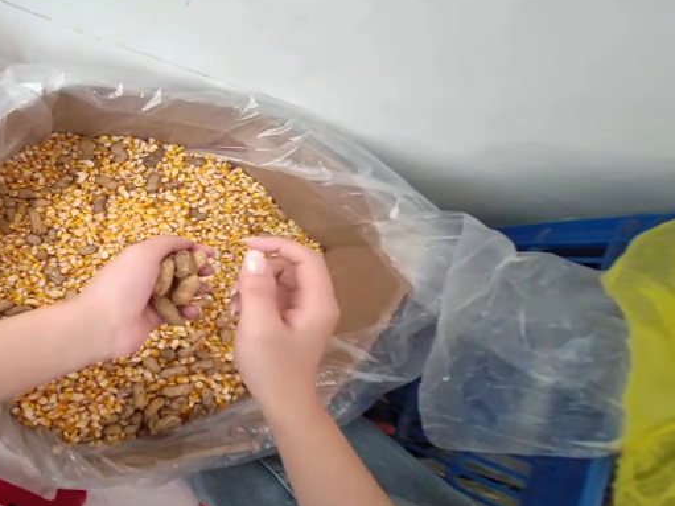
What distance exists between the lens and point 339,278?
2.016ft

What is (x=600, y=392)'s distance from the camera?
1.498 ft

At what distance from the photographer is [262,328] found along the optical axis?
0.786 ft

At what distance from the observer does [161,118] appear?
1.261 ft

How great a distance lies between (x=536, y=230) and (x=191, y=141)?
36.1 cm

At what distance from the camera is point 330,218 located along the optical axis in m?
0.542

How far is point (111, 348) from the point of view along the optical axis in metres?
0.191

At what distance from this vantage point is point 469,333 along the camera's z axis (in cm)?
45.3

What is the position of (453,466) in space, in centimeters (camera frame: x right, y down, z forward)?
(9.4, 26.9, 51.5)

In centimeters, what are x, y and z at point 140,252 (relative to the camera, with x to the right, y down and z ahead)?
(-9.5, 0.0, 21.7)

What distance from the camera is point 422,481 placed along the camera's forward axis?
1.424ft

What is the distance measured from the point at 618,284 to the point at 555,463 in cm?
19.1

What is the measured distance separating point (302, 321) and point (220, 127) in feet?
0.941

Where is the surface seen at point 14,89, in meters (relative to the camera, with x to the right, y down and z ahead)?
(-0.240, -0.189, 0.277)

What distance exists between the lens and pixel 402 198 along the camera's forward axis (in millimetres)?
494
